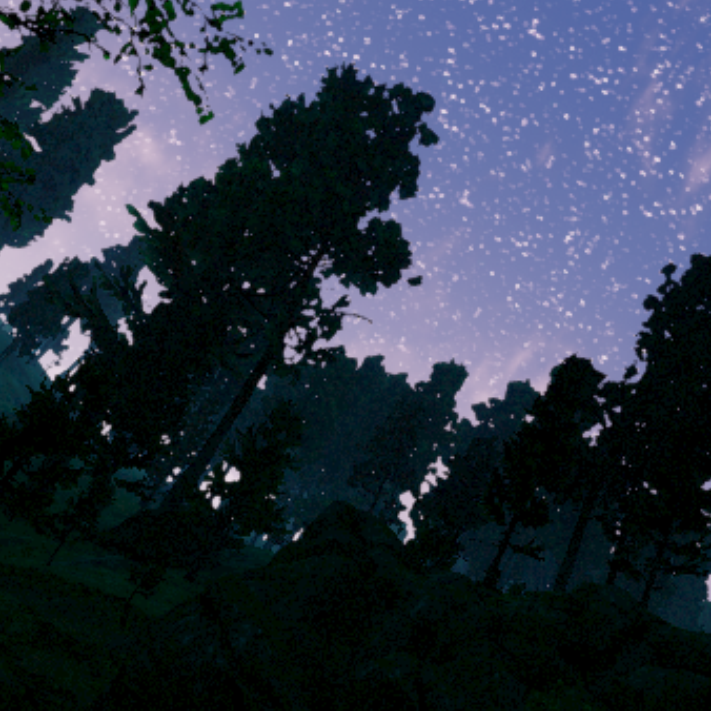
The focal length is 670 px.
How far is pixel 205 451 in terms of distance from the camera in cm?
6595

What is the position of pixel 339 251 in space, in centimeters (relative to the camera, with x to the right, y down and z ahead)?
(-161, -1108, 7278)

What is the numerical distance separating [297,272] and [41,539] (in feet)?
126

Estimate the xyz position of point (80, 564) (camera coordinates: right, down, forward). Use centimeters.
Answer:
(-1954, 1498, 4830)

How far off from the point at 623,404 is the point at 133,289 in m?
53.7

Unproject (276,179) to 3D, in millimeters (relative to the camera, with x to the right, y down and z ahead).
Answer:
(-8789, -19689, 77126)

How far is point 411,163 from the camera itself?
79416 mm

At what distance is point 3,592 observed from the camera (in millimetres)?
29681

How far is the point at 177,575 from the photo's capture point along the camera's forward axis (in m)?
53.9

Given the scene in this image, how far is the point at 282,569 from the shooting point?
3196 centimetres

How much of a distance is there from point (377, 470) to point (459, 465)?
11222 millimetres

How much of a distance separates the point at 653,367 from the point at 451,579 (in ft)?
106

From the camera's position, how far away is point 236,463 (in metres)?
57.0

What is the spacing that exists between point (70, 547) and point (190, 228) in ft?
130

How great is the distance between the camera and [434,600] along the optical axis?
3005 centimetres

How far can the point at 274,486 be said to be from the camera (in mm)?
58664

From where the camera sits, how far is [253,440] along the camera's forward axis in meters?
56.7
